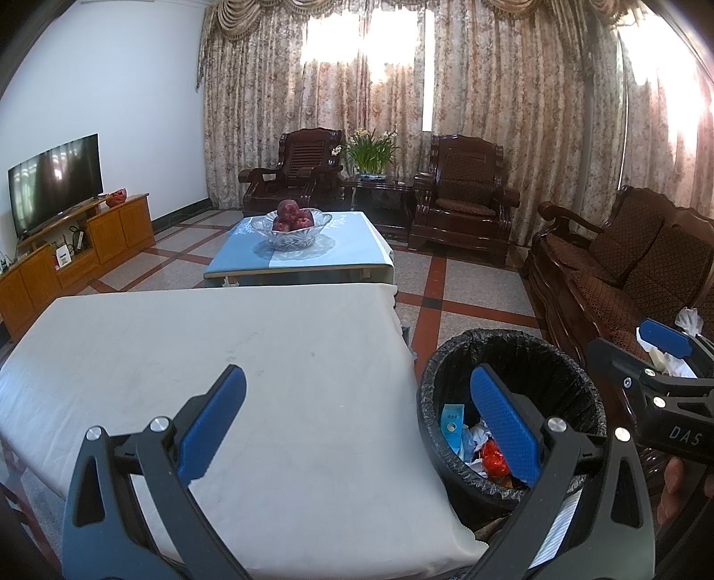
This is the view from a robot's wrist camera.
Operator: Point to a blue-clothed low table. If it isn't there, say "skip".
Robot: (304, 259)
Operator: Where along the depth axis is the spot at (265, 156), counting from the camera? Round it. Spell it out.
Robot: three hundred centimetres
